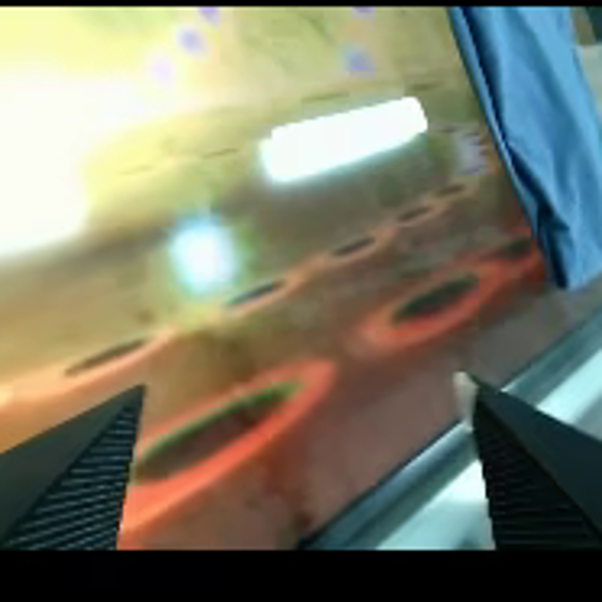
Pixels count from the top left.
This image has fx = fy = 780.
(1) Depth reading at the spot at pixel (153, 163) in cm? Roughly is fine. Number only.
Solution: 48
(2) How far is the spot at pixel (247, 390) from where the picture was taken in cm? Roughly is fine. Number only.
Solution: 51
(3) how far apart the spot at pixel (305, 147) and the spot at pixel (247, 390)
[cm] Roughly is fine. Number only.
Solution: 18
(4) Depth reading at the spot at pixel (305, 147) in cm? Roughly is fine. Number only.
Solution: 57
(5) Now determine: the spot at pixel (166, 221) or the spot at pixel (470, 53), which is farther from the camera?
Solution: spot at pixel (470, 53)
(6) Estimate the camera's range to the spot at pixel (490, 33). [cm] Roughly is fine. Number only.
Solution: 76
